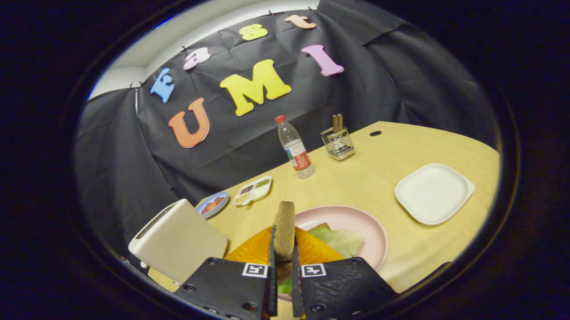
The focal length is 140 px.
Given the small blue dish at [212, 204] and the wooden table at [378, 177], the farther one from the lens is the small blue dish.
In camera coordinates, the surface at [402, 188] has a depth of 19.9 cm.
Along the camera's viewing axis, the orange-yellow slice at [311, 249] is 9.0 cm out.
